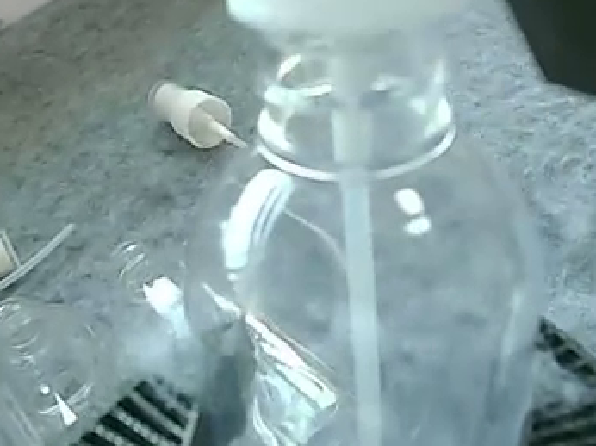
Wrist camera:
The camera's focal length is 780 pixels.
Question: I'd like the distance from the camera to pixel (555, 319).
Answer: 23.9 centimeters.

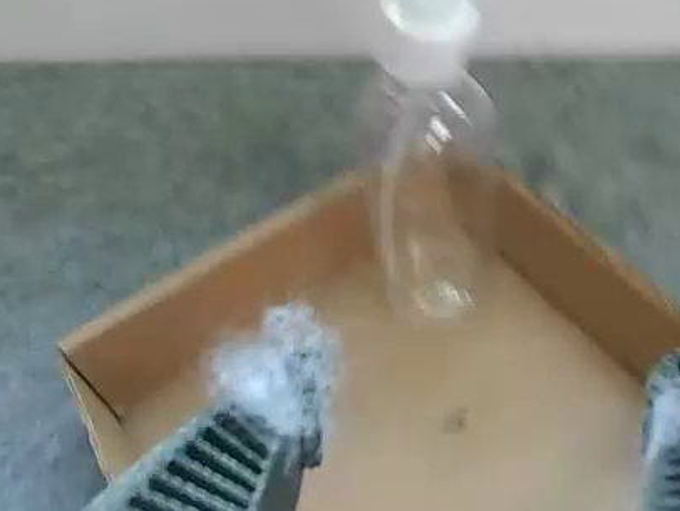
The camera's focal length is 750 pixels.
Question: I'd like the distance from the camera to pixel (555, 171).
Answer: 30.6 centimeters.

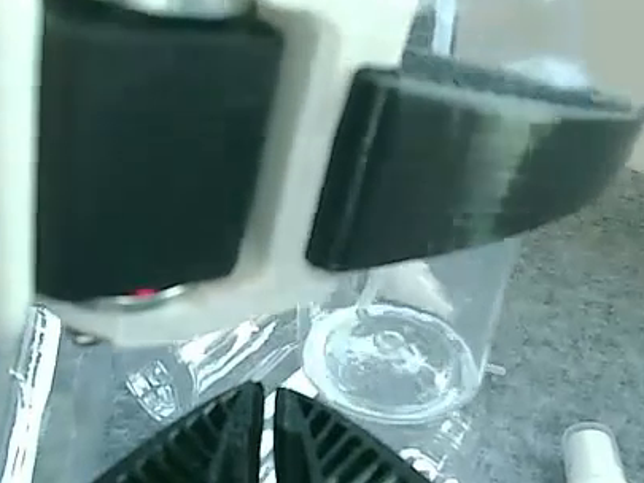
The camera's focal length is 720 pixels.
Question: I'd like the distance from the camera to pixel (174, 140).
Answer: 6.8 centimeters.

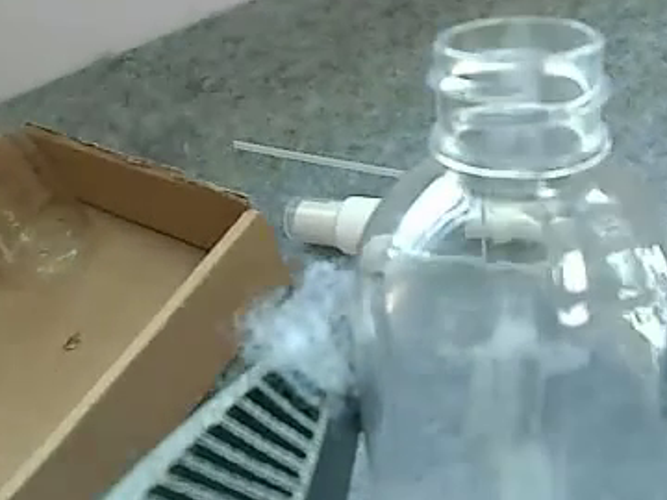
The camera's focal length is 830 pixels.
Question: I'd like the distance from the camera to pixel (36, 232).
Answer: 37.3 centimeters.

